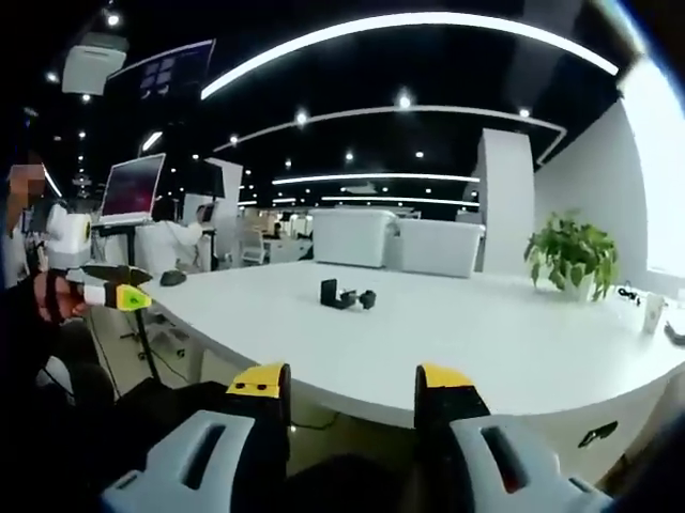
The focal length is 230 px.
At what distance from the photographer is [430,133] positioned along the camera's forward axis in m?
3.401

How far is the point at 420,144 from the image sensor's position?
3.882 metres

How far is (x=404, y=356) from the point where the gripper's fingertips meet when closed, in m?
0.155

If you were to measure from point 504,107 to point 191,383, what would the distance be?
4.051 metres

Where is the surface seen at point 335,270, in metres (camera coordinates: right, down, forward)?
(-0.069, 0.055, 0.923)

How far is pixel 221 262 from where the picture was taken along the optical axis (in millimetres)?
2442

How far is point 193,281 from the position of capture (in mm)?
521

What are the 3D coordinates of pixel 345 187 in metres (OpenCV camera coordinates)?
(-0.171, -1.671, 5.204)

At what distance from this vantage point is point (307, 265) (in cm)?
104.4

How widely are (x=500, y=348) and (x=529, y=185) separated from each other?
3290mm

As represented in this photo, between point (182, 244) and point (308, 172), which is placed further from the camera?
point (308, 172)

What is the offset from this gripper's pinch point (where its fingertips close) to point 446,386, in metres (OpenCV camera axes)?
(0.031, 0.003, -0.045)

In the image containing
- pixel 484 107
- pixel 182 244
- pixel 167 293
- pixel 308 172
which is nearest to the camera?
pixel 167 293

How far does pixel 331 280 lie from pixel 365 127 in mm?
3890

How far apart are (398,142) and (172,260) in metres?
4.126

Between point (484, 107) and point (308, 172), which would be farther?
point (308, 172)

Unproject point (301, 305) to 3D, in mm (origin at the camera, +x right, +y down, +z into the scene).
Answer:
(-104, 97, 445)

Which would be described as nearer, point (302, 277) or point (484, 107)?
point (302, 277)

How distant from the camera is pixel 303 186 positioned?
16.971 feet

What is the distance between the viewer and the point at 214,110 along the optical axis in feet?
8.573

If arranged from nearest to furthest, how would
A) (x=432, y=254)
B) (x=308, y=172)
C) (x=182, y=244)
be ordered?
(x=432, y=254)
(x=182, y=244)
(x=308, y=172)

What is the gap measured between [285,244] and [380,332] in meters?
3.181

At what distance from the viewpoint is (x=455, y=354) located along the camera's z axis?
25.7 cm

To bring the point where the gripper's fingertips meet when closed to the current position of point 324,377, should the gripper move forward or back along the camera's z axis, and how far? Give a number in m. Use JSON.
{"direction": "forward", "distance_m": 0.077}

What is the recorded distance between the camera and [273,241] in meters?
3.384

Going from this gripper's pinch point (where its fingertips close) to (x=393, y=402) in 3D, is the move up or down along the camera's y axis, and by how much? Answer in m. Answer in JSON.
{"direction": "down", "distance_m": 0.074}

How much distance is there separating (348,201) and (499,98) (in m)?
3.956
